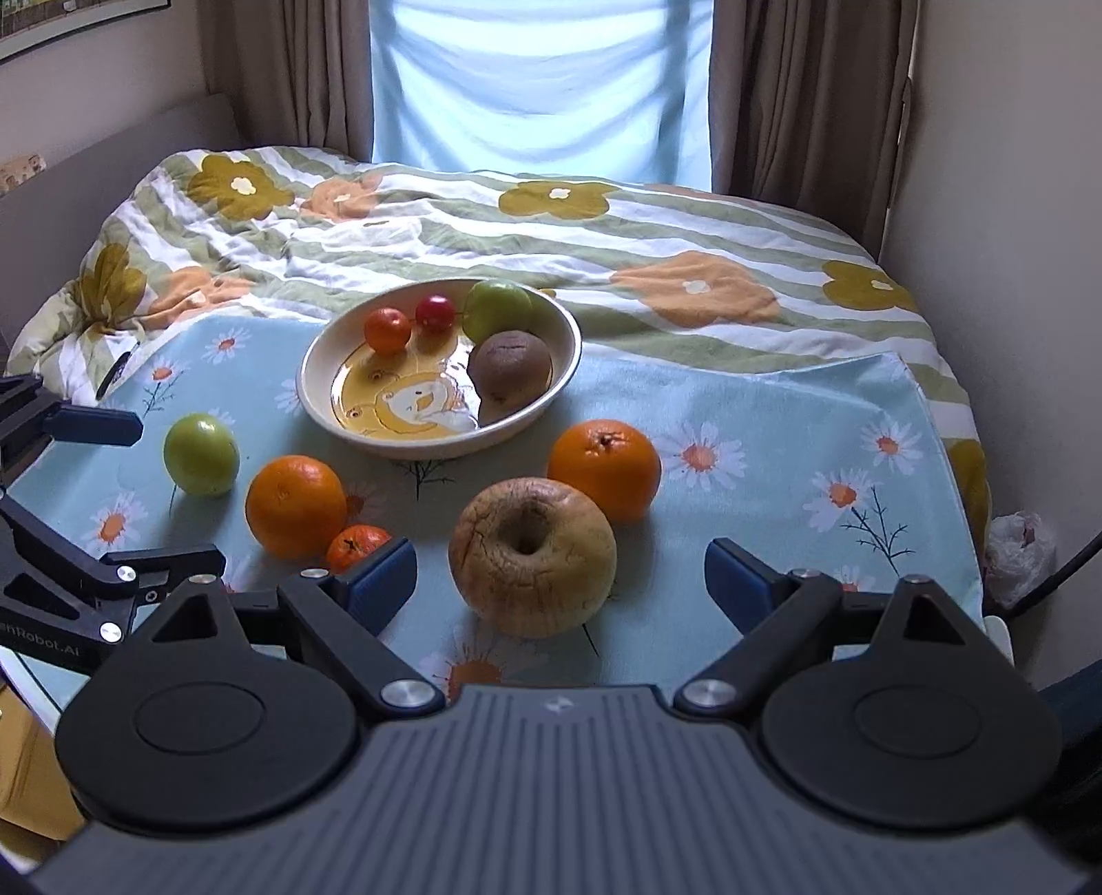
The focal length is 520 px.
If the wrinkled brownish apple at (532, 555) is ranked as more distant from the camera than the brown kiwi, is that ranking wrong or correct?

wrong

Moving at the same steady speed straight from the camera, which could the gripper reach last, the wrinkled brownish apple at (532, 555) or the brown kiwi?

the brown kiwi

If the brown kiwi tows the green apple at (202, 455) behind it, which way is the pair heading in the image, right or left?

right

To slide the blue daisy cloth at (793, 441) toward the centre of the photo, which side of it should I push, right or left?

right

